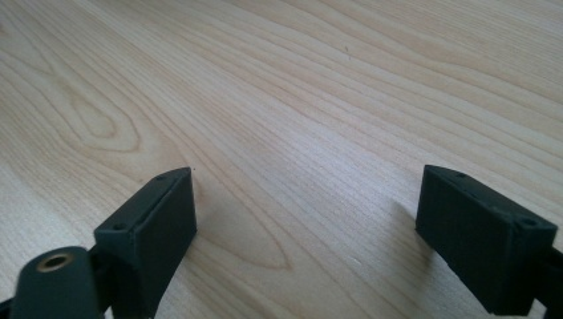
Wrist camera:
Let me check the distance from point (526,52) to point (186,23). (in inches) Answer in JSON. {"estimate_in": 6.9}
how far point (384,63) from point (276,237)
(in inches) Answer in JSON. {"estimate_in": 3.9}
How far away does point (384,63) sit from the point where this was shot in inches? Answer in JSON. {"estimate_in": 5.5}
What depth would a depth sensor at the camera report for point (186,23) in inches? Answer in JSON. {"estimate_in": 6.2}
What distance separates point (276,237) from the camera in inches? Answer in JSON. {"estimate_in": 3.8}
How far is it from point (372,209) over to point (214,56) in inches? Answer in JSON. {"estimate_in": 4.1}
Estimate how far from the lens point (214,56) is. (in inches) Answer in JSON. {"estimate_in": 5.6}
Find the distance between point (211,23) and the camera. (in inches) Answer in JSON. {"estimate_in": 6.1}
